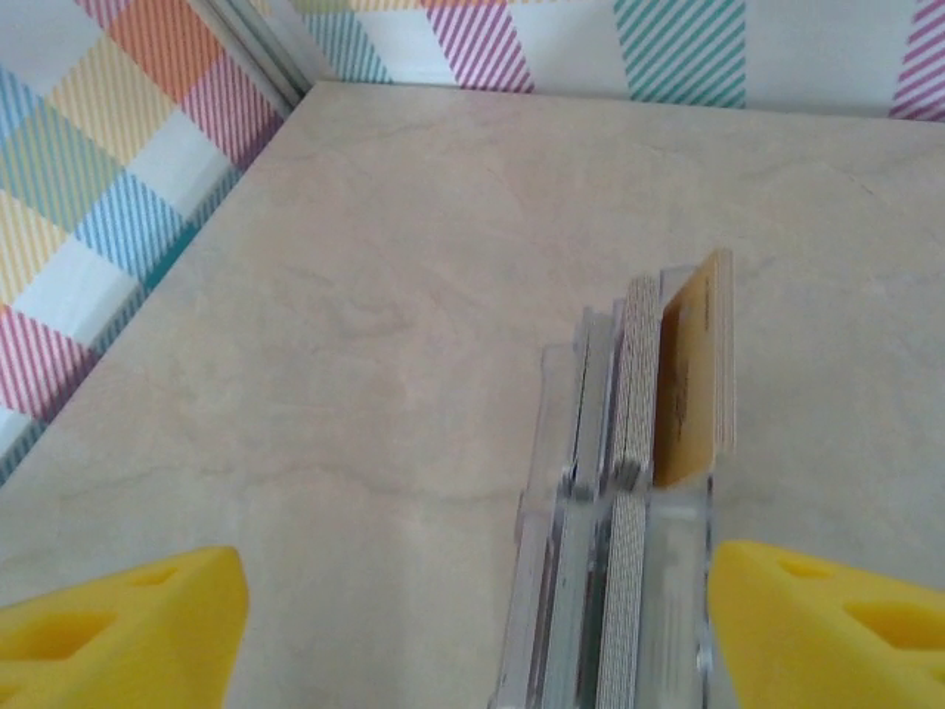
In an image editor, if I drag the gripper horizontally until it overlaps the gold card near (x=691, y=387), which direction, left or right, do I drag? right
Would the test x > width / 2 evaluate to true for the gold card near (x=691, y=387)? yes
